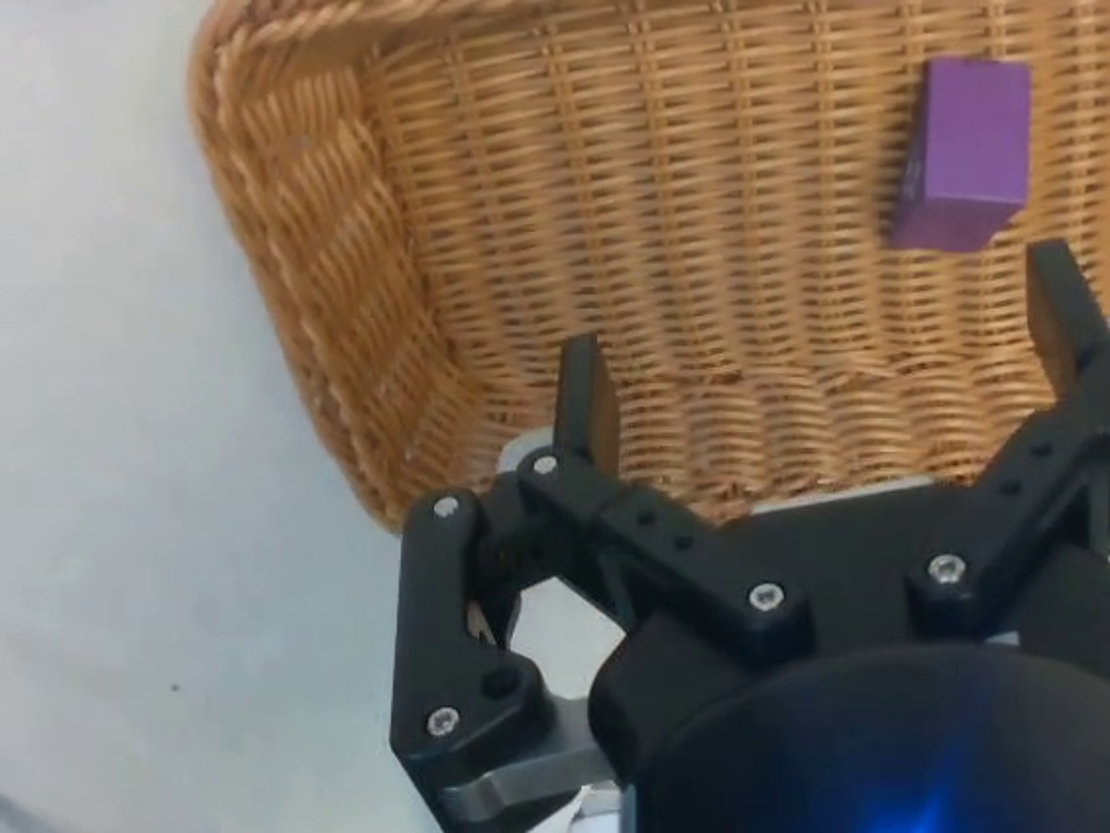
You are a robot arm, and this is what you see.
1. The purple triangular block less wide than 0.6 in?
No.
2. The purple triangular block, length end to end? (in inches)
2.3 in.
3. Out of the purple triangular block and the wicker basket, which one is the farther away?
The wicker basket.
